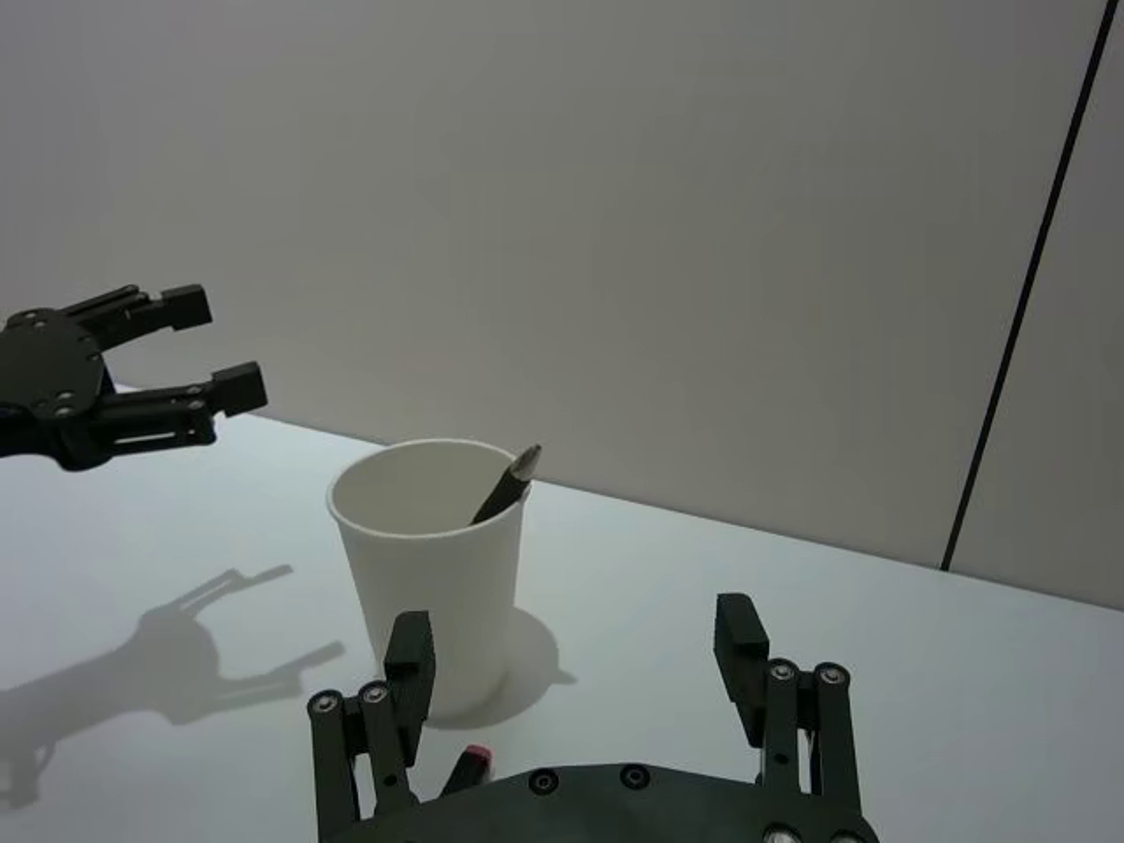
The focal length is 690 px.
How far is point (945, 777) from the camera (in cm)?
30.9
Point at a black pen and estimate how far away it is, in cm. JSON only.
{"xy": [517, 475], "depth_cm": 28.4}
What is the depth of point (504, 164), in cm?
44.7
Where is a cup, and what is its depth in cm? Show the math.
Location: (404, 504)
Edge pixels: (407, 443), (488, 695)
Span in the image = √((488 − 407)² + (695 − 443)²) = 265 px
Actual span ≈ 12.8 cm
Distance = focal length × actual span / span in the image = 690 × 12.8 / 265 = 33.3 cm
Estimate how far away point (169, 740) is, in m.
0.316
